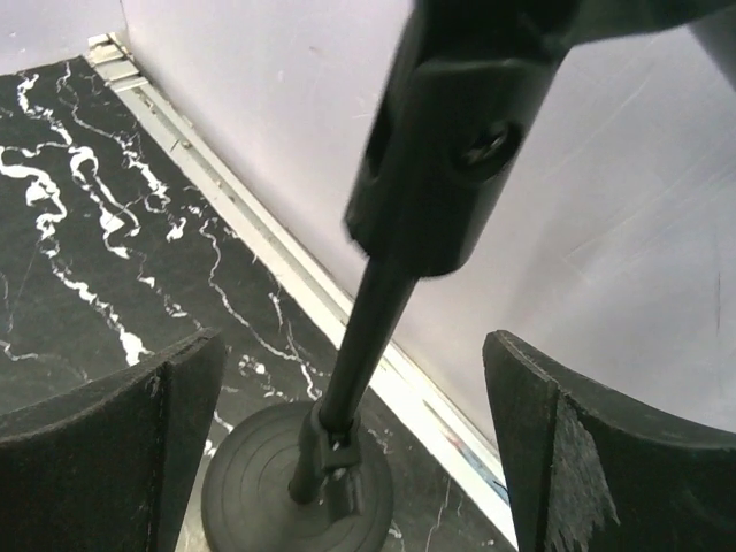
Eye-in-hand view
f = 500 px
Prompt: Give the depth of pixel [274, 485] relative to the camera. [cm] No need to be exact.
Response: 29

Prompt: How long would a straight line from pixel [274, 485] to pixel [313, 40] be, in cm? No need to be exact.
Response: 26

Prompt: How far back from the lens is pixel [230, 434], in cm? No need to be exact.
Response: 31

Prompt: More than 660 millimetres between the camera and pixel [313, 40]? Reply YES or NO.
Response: NO

